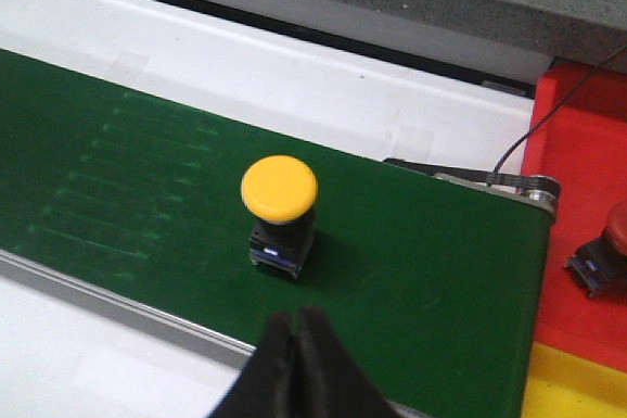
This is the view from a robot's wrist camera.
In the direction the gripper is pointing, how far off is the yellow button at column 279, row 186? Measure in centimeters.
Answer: About 15.2 cm, forward only.
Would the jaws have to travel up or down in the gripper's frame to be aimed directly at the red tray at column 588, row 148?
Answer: It's down in the gripper's frame.
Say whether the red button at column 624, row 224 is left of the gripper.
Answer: no
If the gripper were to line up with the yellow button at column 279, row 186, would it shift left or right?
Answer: Easy: left.
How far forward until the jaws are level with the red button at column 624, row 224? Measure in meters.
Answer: Around 0.203 m to go.
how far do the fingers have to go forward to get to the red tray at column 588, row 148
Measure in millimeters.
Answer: It's 337 mm.
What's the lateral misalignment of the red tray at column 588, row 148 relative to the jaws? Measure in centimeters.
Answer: About 24.0 cm right, I think.
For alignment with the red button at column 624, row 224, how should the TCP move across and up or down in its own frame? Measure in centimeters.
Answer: You'd move 19.6 cm right and 5.3 cm down.
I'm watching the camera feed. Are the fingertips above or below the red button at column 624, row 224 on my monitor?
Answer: The fingertips appear below the red button at column 624, row 224 in the frame.
